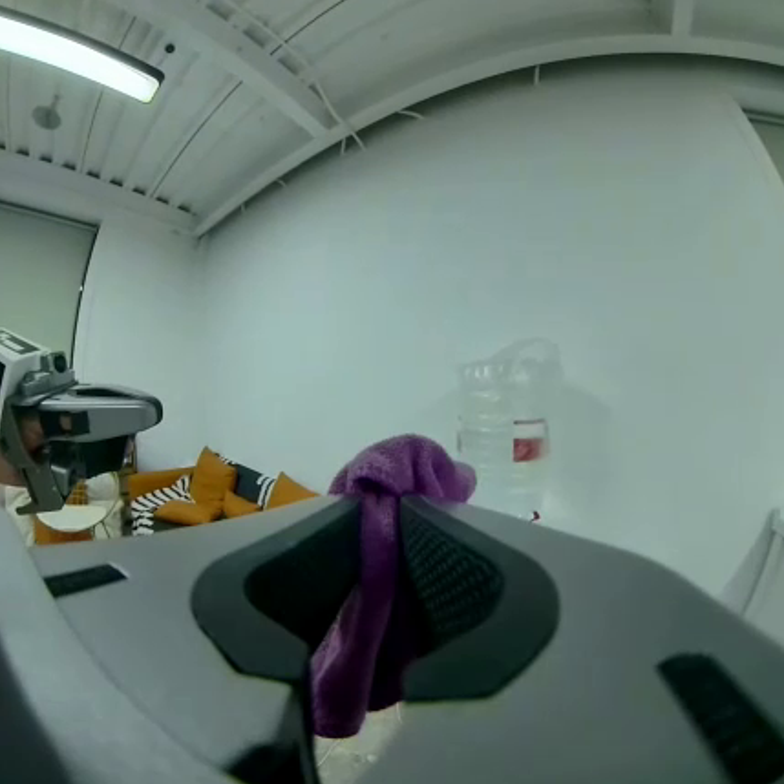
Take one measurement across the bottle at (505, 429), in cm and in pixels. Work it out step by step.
Actual span ≈ 23.5 cm
Edge pixels: (459, 428), (547, 430)
Apparent span = √((547 − 459)² + (430 − 428)²) = 88 px
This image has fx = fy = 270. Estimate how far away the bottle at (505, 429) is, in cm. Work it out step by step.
Distance = focal length × actual span / apparent span = 270 × 23.5 / 88 = 72.1 cm
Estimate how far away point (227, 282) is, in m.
2.221
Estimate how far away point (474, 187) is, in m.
1.138
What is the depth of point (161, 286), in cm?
223.2
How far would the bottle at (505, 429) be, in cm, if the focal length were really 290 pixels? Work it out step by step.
Distance = focal length × actual span / apparent span = 290 × 23.5 / 88 = 77.4 cm
